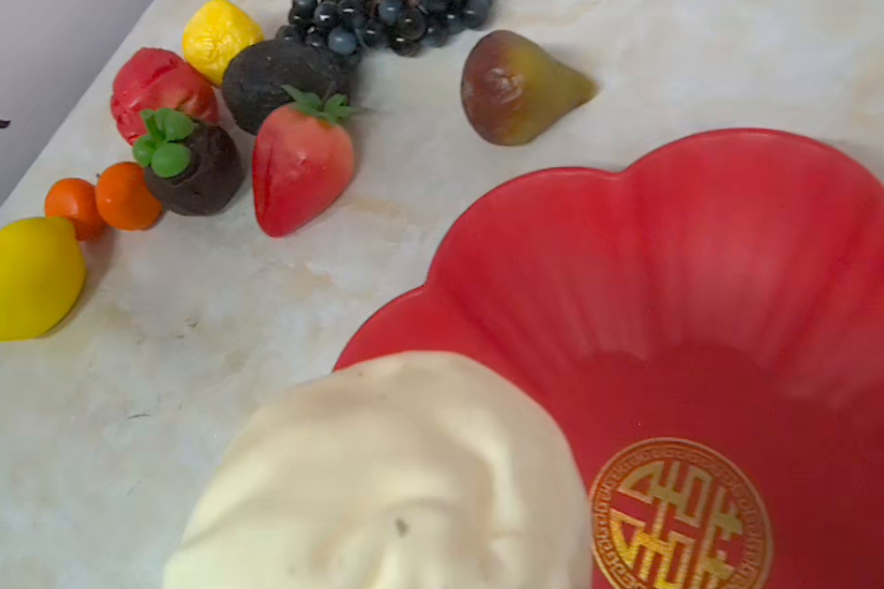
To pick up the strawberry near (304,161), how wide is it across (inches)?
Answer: ~2.3 in.
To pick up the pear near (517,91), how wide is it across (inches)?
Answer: ~2.1 in.
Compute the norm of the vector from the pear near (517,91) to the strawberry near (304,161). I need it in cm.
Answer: ~11.9 cm.
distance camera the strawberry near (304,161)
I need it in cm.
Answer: ~34.9 cm.
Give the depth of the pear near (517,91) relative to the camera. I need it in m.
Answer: ~0.307 m.
